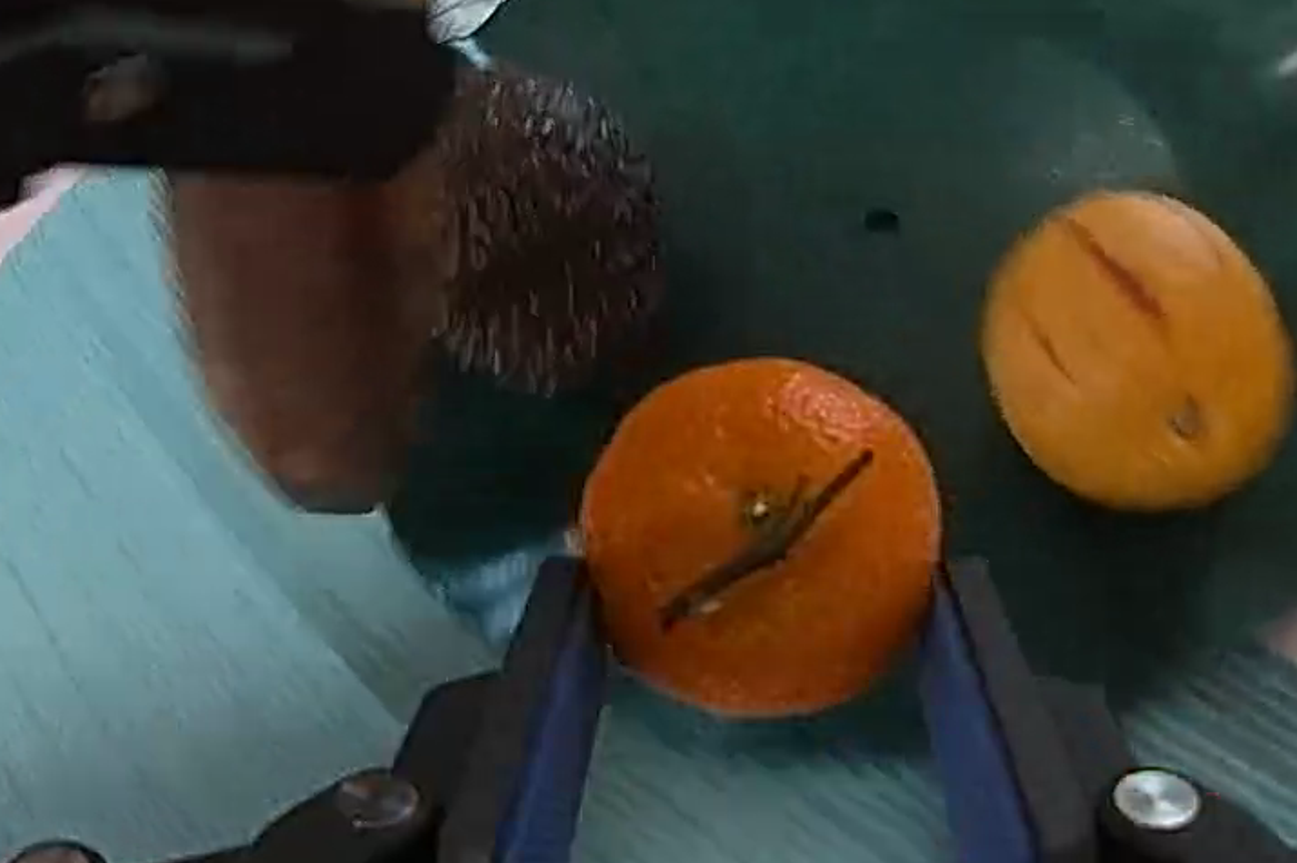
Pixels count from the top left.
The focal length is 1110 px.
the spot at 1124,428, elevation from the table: 41 millimeters.
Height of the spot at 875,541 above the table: 99 millimeters.
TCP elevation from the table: 76 millimeters.
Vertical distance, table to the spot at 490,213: 56 millimeters.
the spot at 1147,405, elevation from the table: 45 millimeters.
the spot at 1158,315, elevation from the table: 55 millimeters.
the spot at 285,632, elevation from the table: 0 millimeters.
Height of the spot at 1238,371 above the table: 44 millimeters.
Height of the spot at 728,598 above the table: 101 millimeters.
